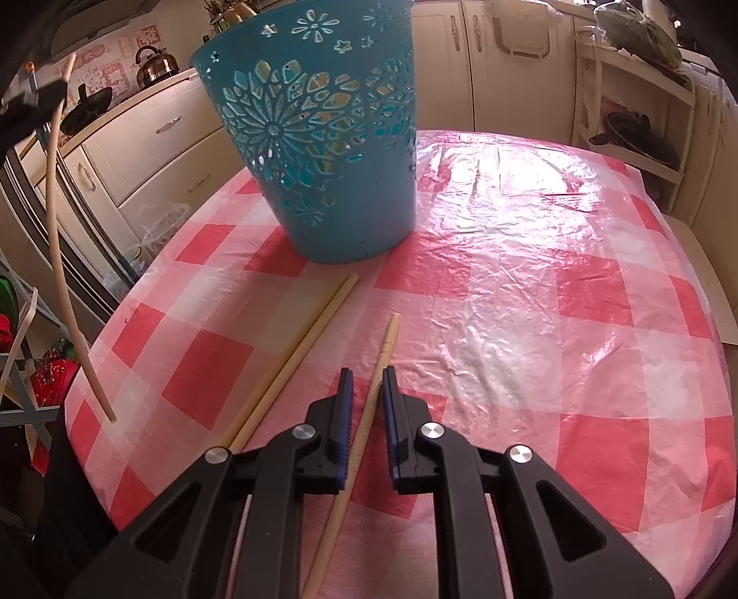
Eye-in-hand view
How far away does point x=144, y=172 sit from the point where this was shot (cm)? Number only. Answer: 77.0
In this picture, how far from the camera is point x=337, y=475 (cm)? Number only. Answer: 6.5
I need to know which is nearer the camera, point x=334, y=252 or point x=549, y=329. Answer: point x=549, y=329
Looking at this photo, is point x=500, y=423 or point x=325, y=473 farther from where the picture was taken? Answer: point x=500, y=423
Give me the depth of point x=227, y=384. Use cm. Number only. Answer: 14.4
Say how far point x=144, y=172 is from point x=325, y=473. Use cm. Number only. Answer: 128.5
